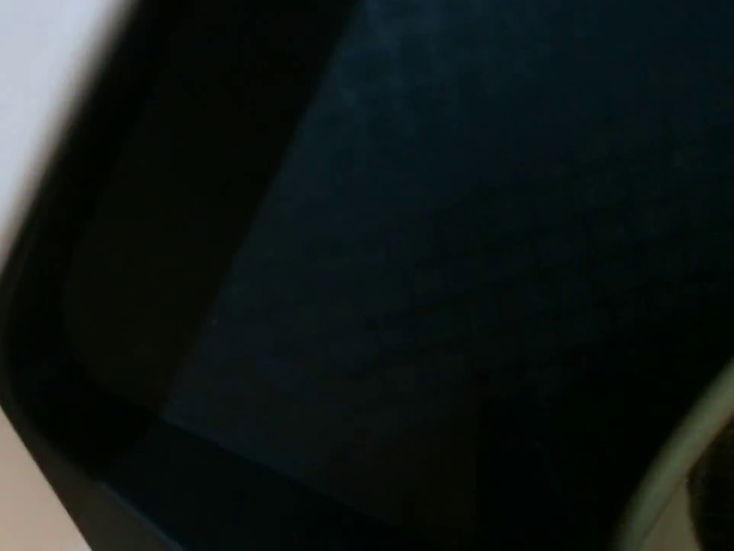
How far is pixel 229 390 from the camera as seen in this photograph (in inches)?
6.57

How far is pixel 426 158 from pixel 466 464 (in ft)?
0.236

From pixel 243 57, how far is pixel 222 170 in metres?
0.025

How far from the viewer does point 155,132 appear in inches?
6.19

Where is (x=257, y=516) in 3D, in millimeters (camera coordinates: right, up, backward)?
(-25, -55, -156)

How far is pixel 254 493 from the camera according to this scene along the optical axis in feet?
0.528

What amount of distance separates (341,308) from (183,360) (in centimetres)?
4.0

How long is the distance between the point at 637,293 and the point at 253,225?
8.8 centimetres

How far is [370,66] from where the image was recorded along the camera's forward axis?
0.511ft

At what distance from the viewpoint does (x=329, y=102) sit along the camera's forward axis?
0.157m

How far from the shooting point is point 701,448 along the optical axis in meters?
0.114

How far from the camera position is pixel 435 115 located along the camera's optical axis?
0.509 ft

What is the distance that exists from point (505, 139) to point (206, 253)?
7.3 centimetres

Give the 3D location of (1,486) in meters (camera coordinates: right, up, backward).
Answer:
(-0.092, -0.053, -0.173)

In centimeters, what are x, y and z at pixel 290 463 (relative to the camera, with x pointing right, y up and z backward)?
(-1.9, -4.6, -16.9)

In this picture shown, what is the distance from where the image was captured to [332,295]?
0.536ft

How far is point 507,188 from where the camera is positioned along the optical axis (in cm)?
15.4

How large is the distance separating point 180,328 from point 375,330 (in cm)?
4.7
